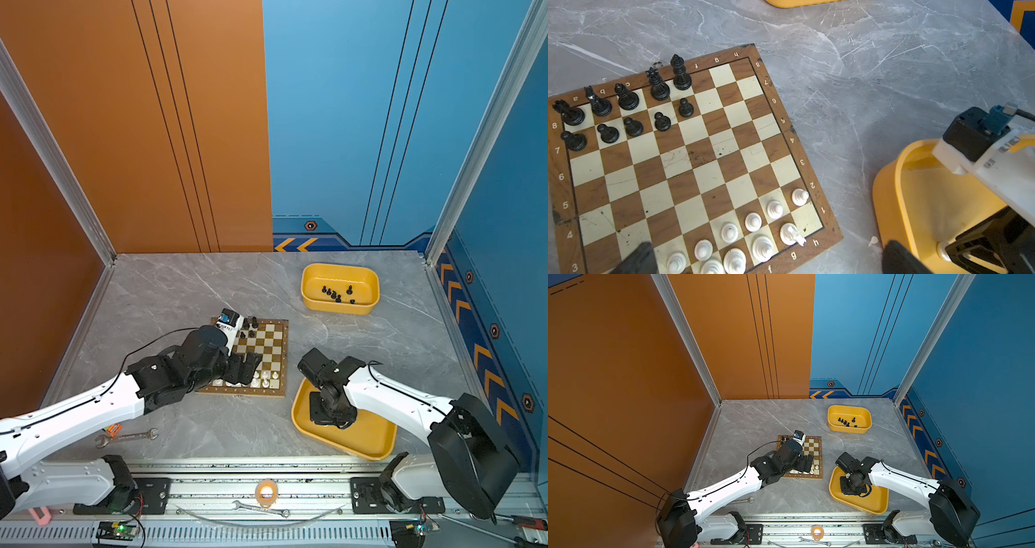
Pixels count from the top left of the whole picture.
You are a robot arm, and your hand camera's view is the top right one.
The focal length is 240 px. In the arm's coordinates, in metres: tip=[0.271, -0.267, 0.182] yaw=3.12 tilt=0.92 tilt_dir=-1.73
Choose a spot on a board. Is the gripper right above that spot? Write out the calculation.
Board: pixel (694, 181)
Spot straight below the gripper: (738, 248)
Offset right in the image ≈ -0.046 m
Offset up in the image ≈ 0.056 m
Image right, in the arm's axes = (cos(yaw), sin(yaw)) = (cos(3.12), sin(3.12)) = (-1.000, 0.022)
Image up, in the arm's axes = (-sin(yaw), cos(yaw)) = (-0.022, -1.000)
Move = offset right · image right + offset up · image up = -0.046 · (-1.000, 0.022) + 0.056 · (-0.022, -1.000) = (0.045, -0.057) m
Target = tip + move = (0.271, -0.267) + (0.045, -0.057) = (0.316, -0.324) m
Distance to move = √(0.045² + (-0.057)²) = 0.073 m
Lined up (within 0.02 m)? 0.073 ≥ 0.02, so no
